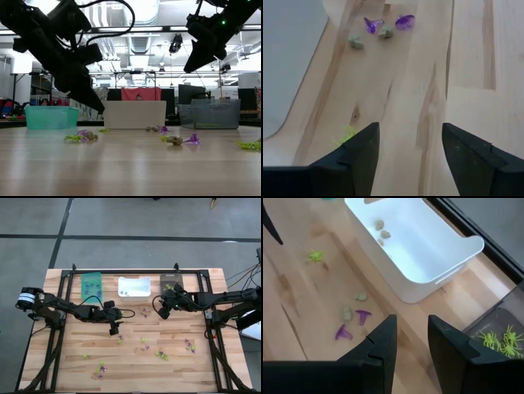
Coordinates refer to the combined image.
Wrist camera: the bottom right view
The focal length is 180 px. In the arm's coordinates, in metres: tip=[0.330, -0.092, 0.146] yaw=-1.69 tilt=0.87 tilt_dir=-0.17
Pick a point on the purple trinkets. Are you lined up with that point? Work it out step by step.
Purple trinkets: at (362, 314)
Where the gripper would land if it went straight down: (400, 362)
Offset right in the image ≈ -0.057 m
Offset up in the image ≈ 0.067 m
Image right, in the arm's axes = (cos(yaw), sin(yaw)) = (cos(-1.69), sin(-1.69)) = (-0.119, -0.993)
Image up, in the arm's axes = (-sin(yaw), cos(yaw)) = (0.993, -0.119)
Move = offset right * image right + offset up * image up = -0.057 * (-0.119, -0.993) + 0.067 * (0.993, -0.119) = (0.073, 0.049) m
New position = tip + move = (0.330, -0.092) + (0.073, 0.049) = (0.403, -0.043) m
Length of the move = sqrt(0.073^2 + 0.049^2) = 0.088 m
Lined up (within 0.02 m)? 0.088 >= 0.02, so no
